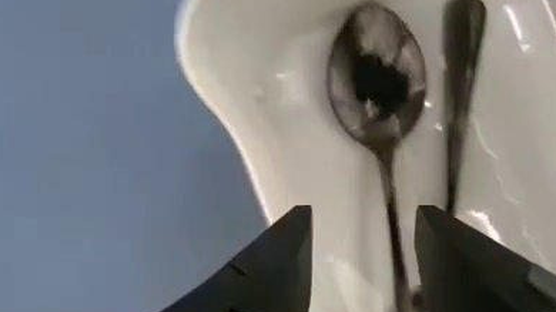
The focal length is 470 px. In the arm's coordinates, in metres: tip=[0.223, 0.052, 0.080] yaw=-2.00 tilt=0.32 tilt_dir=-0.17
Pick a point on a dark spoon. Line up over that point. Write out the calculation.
Dark spoon: at (379, 83)
Spot straight below the gripper: (374, 189)
Offset right in the image ≈ 0.001 m
Offset up in the image ≈ 0.043 m
Image right, in the arm's axes = (cos(yaw), sin(yaw)) = (cos(-2.00), sin(-2.00)) = (-0.416, -0.909)
Image up, in the arm's axes = (-sin(yaw), cos(yaw)) = (0.909, -0.416)
Move = offset right · image right + offset up · image up = 0.001 · (-0.416, -0.909) + 0.043 · (0.909, -0.416) = (0.039, -0.019) m
Target = tip + move = (0.223, 0.052) + (0.039, -0.019) = (0.262, 0.033) m
Length of the move = √(0.039² + (-0.019)²) = 0.043 m
Lined up before moving (within 0.02 m)? 0.043 ≥ 0.02, so no
